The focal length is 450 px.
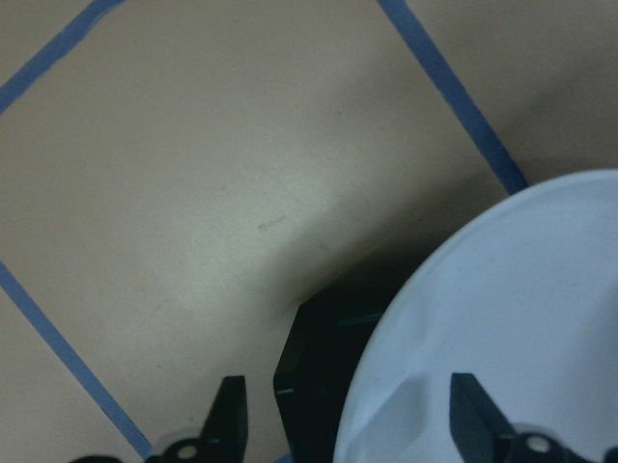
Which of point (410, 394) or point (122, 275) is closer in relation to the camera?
point (410, 394)

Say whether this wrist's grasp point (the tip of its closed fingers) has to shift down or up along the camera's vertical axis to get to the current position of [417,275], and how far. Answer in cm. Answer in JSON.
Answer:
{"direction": "up", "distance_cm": 4.4}

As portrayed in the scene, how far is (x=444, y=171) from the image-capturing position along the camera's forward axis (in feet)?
0.679

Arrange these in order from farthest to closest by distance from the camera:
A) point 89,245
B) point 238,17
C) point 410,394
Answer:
1. point 89,245
2. point 238,17
3. point 410,394

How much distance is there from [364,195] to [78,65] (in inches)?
5.90

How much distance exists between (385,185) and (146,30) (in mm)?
133

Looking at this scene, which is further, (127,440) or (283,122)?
(127,440)

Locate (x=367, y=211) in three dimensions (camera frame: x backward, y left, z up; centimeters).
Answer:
(-21.3, -2.7, 1.0)

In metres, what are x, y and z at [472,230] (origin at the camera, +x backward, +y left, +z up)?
(-0.144, -0.052, 0.001)

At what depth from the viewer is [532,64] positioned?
0.644ft

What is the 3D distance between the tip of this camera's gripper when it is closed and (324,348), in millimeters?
21

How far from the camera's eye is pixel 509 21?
0.638 feet

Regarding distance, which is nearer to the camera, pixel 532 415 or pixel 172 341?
pixel 532 415

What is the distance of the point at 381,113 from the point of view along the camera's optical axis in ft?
0.674

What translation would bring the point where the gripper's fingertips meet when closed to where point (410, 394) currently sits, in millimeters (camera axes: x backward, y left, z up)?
(-8, -25, -3)

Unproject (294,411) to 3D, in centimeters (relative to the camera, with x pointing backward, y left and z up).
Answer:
(-14.8, 0.5, -5.9)

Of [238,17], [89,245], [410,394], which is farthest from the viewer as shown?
[89,245]

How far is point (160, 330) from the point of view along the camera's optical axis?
23.2 centimetres

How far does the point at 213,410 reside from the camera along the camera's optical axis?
0.128 meters

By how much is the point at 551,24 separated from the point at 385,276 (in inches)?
5.23

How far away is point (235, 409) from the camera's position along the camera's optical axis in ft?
0.424

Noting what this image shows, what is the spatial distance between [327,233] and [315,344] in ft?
0.198

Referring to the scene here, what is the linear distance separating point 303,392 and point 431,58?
0.497ft

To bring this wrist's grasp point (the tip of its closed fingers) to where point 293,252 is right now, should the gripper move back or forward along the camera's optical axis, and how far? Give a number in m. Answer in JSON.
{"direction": "forward", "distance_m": 0.059}

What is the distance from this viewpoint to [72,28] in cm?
21.0

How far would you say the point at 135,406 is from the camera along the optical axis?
0.241 m

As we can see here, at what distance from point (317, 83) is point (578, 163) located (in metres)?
0.124
